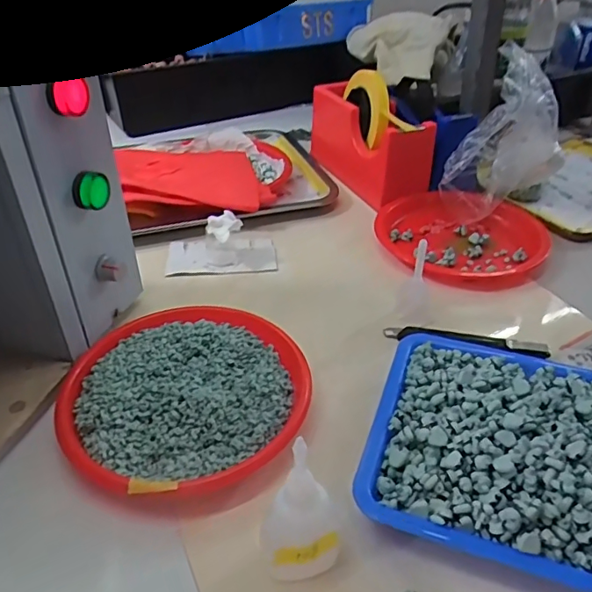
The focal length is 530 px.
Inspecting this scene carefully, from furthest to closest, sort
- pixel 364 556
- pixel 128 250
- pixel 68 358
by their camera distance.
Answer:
pixel 128 250
pixel 68 358
pixel 364 556

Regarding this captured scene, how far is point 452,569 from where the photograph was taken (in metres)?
0.299

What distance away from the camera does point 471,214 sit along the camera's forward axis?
24.33 inches

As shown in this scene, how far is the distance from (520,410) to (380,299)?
0.602ft

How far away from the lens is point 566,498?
295 millimetres

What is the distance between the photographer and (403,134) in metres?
0.597

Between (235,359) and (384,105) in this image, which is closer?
(235,359)

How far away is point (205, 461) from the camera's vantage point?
348 millimetres

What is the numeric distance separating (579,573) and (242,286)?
35.8 centimetres

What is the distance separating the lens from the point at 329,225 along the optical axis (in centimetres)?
61.3

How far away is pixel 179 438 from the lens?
1.190 feet

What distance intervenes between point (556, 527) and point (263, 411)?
0.632 ft

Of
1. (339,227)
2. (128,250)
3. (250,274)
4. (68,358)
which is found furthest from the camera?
(339,227)

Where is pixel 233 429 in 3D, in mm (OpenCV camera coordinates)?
(-44, 92, 365)

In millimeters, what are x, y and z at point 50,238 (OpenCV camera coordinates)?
(-173, -41, 371)

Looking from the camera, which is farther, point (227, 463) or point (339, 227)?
point (339, 227)

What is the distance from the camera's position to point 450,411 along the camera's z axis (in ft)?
1.146

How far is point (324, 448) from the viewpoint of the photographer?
1.205 feet

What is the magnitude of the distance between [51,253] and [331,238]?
12.02 inches

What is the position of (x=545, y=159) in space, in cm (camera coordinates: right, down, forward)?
(28.4, -15.6, 60.0)

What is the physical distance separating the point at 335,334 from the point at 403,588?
0.224 metres

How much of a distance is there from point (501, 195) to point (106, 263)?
45.3 cm

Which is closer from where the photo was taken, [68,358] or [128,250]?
[68,358]
